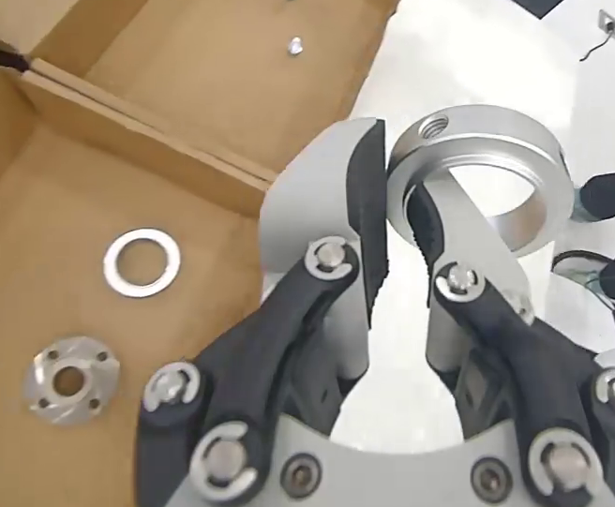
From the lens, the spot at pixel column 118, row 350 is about 36 centimeters away.
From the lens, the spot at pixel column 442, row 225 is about 10 centimeters away.
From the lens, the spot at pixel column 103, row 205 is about 37 centimeters away.
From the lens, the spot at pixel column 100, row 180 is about 38 centimeters away.
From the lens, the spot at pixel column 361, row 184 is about 11 centimeters away.
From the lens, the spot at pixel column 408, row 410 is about 41 centimeters away.
